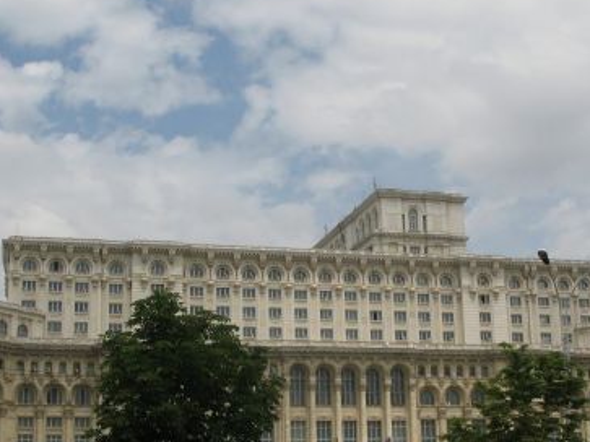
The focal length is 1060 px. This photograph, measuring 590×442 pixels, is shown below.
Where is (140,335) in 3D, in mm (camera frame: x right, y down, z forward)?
(-5288, 3939, 36089)

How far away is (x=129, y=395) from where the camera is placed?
3440 cm

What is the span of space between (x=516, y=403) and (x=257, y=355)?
9.74 metres

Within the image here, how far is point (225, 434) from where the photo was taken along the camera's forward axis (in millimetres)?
35138

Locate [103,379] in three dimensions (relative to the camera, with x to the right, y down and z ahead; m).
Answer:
(-6.64, 5.50, 36.43)

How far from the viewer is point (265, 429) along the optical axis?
119ft

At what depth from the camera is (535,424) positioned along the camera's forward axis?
125 feet

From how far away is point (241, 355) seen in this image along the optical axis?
36040mm

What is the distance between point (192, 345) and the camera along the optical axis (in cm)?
3498

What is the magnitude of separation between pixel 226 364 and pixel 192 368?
4.29ft

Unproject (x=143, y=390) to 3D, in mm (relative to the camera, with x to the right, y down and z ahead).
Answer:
(-4922, 5544, 34258)

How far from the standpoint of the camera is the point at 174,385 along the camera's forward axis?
35.0 metres

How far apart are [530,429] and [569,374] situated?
9.44ft

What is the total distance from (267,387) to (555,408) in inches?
433

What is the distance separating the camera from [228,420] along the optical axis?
35.4m

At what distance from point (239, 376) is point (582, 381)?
43.2ft

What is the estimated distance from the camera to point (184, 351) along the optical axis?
3484cm

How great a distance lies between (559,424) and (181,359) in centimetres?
1434
